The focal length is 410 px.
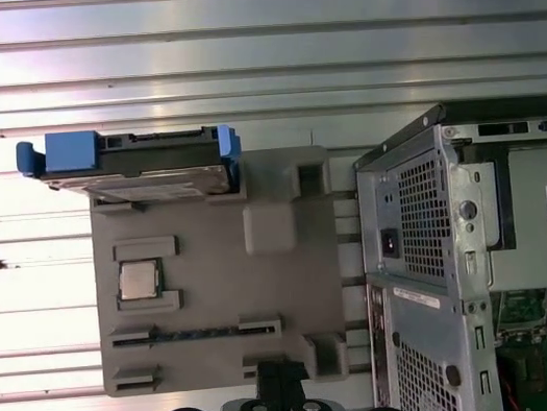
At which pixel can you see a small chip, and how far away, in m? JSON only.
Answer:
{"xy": [139, 279], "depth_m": 0.349}

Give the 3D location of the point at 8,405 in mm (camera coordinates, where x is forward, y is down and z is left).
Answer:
(349, 179, 238)

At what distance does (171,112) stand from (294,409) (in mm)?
321

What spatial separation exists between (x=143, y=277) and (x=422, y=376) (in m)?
0.230

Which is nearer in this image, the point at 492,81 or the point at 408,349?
the point at 408,349

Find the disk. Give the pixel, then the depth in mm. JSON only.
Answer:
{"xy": [139, 166], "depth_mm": 221}

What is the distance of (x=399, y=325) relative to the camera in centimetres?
29.6

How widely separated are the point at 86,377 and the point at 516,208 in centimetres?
36.0

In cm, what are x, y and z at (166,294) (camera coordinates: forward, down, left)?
(35.0, 7.7, 9.3)

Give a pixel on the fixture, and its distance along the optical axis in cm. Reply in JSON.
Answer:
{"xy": [218, 279], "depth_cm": 36.3}

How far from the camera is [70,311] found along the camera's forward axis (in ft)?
1.178

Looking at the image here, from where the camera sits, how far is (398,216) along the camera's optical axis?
1.070 ft

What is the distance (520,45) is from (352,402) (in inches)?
14.70

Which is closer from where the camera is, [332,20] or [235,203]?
[235,203]

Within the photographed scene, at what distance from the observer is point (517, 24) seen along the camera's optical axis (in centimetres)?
41.3

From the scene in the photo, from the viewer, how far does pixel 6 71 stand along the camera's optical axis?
0.373 m

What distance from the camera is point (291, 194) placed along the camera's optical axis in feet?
1.172

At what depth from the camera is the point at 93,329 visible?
359mm

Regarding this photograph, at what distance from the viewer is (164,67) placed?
384mm

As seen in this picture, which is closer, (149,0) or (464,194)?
(464,194)
